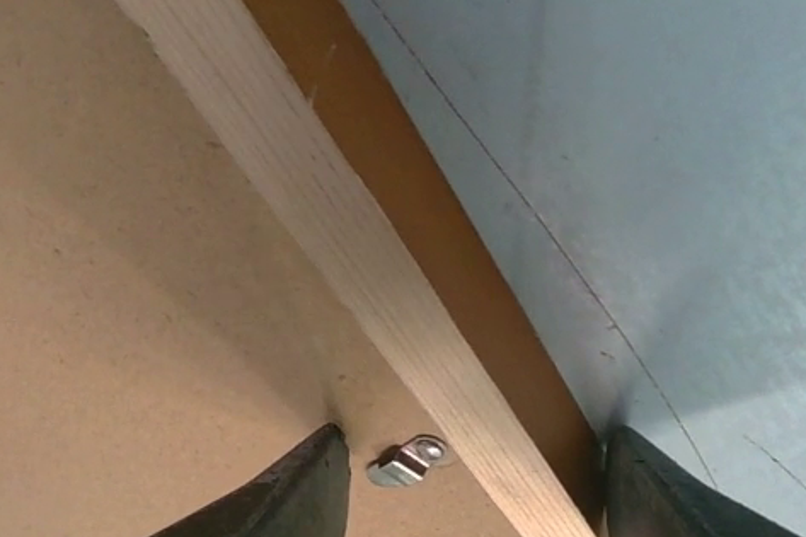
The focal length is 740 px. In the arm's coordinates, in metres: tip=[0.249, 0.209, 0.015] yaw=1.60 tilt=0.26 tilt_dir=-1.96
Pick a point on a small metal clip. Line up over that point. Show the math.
Small metal clip: at (409, 457)
Going straight down, the gripper lands at: (475, 445)
Error right in the image ≈ -0.013 m
Error up in the image ≈ -0.005 m
Image right, in the arm's axes = (cos(yaw), sin(yaw)) = (cos(1.60), sin(1.60)) = (-0.029, 1.000)
Image up, in the arm's axes = (-sin(yaw), cos(yaw)) = (-1.000, -0.029)
Move = error right · image right + error up · image up = -0.013 · (-0.029, 1.000) + (-0.005) · (-1.000, -0.029) = (0.005, -0.013) m
New position = tip + move = (0.249, 0.209) + (0.005, -0.013) = (0.254, 0.196) m
Length of the move = √(0.005² + (-0.013)²) = 0.014 m
Already lined up (within 0.02 m)? 0.014 < 0.02, so yes
